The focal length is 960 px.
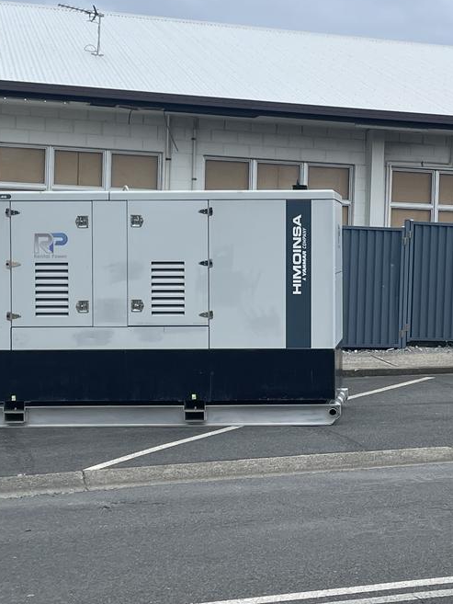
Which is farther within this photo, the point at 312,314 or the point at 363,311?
the point at 363,311

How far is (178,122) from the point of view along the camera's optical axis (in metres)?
18.1

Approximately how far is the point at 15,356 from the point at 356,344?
321 inches

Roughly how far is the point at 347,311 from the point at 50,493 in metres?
10.1

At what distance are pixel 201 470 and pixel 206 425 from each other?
6.90 feet

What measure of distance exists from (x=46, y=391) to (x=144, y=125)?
849 cm

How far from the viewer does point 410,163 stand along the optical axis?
1947cm

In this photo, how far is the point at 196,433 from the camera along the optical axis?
33.8ft

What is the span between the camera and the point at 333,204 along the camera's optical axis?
10.5 meters

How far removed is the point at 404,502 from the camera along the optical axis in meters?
7.33

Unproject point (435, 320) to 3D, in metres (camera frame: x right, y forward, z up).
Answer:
(3.85, 17.67, -0.34)

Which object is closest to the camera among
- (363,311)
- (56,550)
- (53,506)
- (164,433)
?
(56,550)

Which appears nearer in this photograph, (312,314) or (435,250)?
(312,314)

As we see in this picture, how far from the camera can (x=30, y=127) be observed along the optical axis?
17.5 meters

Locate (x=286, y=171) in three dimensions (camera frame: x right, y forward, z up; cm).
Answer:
(119, 1899, 260)

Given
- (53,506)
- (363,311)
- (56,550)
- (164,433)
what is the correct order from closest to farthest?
(56,550) < (53,506) < (164,433) < (363,311)

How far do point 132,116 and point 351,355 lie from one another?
19.7ft

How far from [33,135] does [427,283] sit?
7.73 meters

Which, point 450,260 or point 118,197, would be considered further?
point 450,260

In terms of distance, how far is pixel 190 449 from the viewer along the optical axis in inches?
373

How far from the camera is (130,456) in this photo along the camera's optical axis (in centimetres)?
916

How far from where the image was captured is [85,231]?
34.8 feet

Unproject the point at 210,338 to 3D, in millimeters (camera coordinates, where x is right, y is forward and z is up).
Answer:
(-172, 10582, -406)
